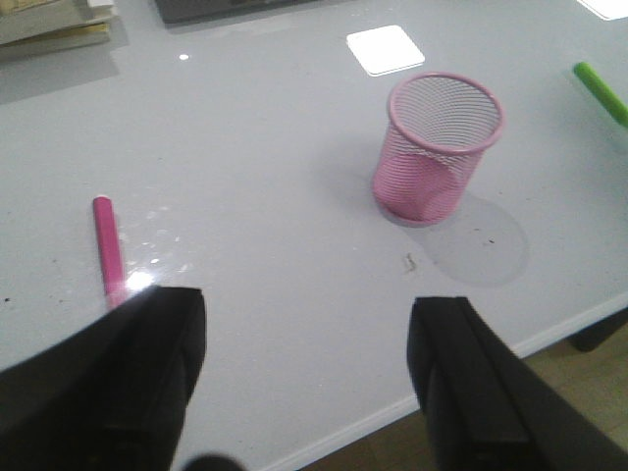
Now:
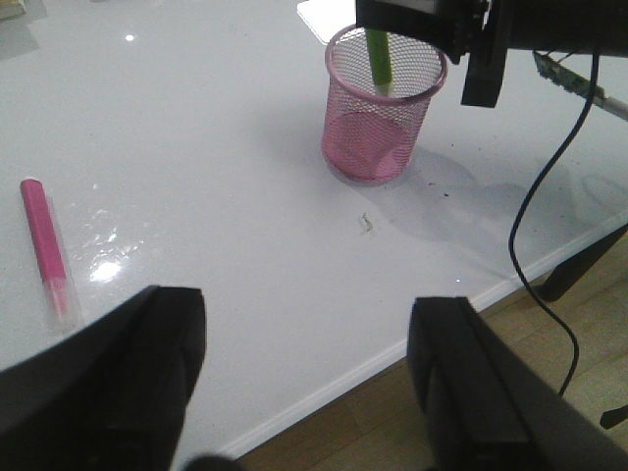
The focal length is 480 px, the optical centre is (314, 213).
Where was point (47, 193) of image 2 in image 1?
[115, 211]
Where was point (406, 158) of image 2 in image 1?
[454, 202]
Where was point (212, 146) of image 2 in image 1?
[267, 177]
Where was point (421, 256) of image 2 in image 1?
hidden
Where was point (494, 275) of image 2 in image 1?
[533, 325]
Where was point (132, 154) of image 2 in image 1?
[194, 179]
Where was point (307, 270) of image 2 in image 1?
[351, 304]
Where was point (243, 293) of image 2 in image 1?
[289, 321]
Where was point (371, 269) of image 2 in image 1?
hidden
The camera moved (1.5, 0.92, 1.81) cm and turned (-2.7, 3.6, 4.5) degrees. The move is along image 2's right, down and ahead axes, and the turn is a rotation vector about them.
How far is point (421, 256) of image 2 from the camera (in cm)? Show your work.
Same point in image 1: hidden, so can't triangulate
Depth by eye: about 37.4 cm
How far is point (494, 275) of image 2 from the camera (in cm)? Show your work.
Same point in image 1: (533, 325)
Lens distortion: small
Without the rotation = (533, 325) rotated by (2.7, -3.6, -4.5) degrees = (503, 283)
Disparity in x = 503 - 494 = 9 px, too small to triangulate
Depth by eye: about 36.8 cm
